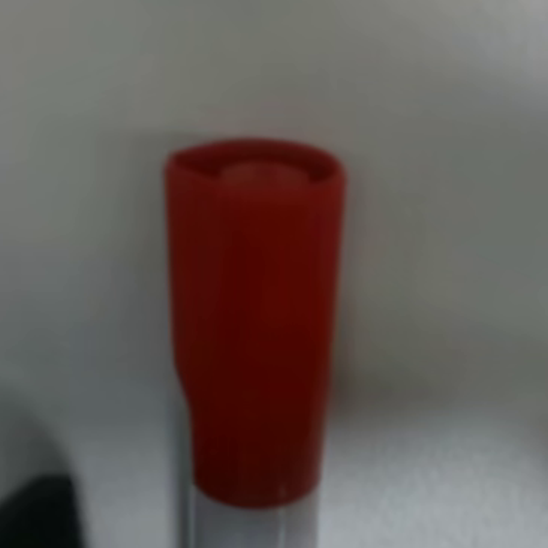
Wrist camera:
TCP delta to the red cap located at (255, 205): Left: 1 cm / up: 5 cm / back: 2 cm.
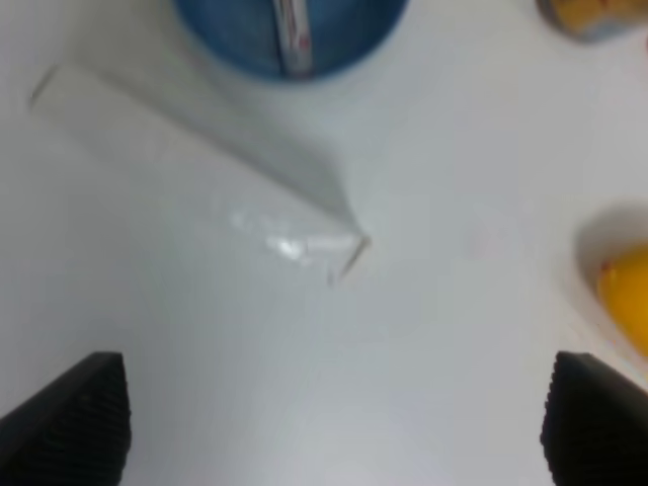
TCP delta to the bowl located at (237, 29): Left: 4 cm / up: 5 cm / forward: 25 cm.
